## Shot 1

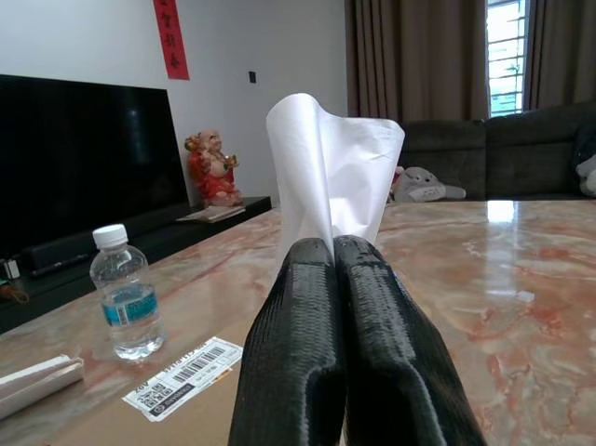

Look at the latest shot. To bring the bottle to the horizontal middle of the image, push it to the right.
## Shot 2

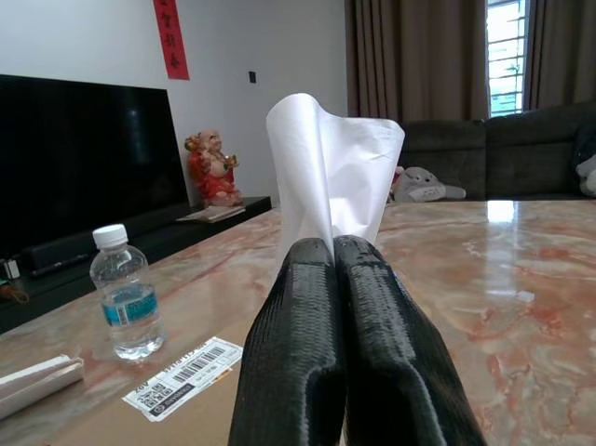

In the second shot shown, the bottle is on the left.
